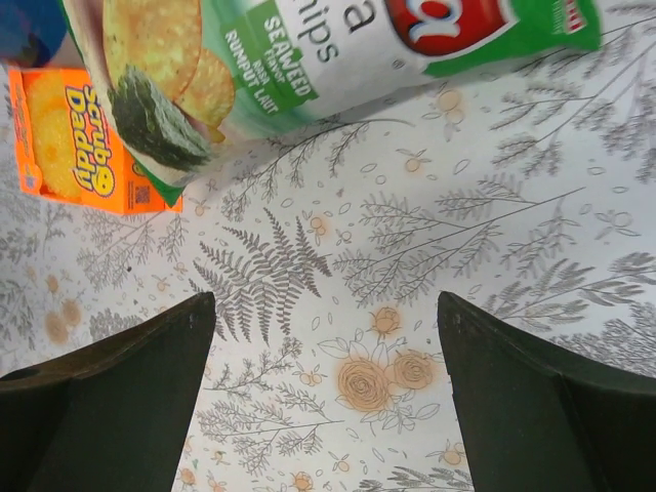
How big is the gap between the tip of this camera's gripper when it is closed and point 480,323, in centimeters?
5.8

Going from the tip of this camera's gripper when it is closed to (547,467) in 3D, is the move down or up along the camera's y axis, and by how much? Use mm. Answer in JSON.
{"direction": "down", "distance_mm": 21}

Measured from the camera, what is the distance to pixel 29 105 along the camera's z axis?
0.330 meters

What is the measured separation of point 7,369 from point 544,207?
2.081 feet

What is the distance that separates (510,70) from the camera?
21.8cm

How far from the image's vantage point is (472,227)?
24.3 cm

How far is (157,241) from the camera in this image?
1.167 feet

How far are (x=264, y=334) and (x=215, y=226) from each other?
0.096m

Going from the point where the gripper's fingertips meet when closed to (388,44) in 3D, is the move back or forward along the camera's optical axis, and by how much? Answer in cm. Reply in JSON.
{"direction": "forward", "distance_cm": 3.1}

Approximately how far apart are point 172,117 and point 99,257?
246 mm

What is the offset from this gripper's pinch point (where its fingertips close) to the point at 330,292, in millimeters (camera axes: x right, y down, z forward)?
(3, 11, 144)

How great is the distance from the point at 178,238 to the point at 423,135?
22.0cm

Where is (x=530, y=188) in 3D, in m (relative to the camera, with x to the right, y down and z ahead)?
(0.114, -0.035, 0.226)

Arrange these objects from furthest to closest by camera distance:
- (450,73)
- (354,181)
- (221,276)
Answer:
(221,276) → (354,181) → (450,73)

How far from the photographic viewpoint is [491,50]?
7.31 inches

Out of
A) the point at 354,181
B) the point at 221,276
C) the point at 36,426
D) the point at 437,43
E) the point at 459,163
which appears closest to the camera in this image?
the point at 36,426

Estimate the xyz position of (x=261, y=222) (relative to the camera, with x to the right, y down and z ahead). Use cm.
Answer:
(-5.0, -2.1, 30.5)

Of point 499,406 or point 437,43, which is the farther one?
point 437,43

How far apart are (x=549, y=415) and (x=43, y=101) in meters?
0.400

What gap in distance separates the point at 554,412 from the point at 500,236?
0.593 ft

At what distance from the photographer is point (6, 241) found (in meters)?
0.457

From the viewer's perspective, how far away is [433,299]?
262 millimetres

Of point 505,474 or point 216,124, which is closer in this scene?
point 505,474

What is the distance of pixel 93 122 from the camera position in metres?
0.302

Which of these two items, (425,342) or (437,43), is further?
(425,342)

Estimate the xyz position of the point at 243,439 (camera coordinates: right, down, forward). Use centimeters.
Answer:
(-7.7, 17.0, 36.1)

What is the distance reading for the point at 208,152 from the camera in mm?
230
